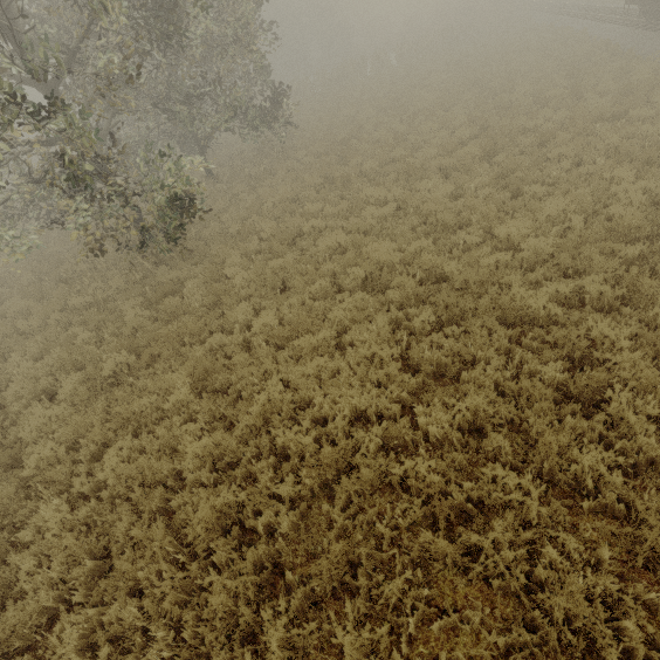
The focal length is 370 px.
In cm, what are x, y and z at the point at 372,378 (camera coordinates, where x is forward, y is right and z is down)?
(599, 69, 79)

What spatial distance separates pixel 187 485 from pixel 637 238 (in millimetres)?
9223

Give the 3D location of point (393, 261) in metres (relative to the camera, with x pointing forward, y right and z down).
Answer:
(8.45, 1.43, -1.52)

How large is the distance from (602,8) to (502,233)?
1369 inches

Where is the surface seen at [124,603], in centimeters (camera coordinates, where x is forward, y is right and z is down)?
(440, -247, 329)

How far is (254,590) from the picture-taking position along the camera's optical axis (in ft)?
13.3

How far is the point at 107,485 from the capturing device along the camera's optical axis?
6.05 meters

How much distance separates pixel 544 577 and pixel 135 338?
907 centimetres

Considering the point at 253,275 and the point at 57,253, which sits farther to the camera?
the point at 57,253

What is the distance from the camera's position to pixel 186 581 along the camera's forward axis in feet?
14.1

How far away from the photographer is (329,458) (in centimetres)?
486

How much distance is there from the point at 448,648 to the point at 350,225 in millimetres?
9004

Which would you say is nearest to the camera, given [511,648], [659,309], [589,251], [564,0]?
[511,648]

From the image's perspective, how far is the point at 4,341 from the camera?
32.4 ft

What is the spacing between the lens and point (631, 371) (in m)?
5.01

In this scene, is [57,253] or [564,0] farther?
[564,0]

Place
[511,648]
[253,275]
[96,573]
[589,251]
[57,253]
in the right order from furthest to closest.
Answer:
[57,253] > [253,275] > [589,251] > [96,573] > [511,648]

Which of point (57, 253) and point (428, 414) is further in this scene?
point (57, 253)

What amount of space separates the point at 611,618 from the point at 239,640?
3648 millimetres

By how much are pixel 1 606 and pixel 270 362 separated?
500 centimetres

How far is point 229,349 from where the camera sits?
24.8 feet

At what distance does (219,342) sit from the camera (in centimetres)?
797

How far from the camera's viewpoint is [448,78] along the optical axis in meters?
22.7
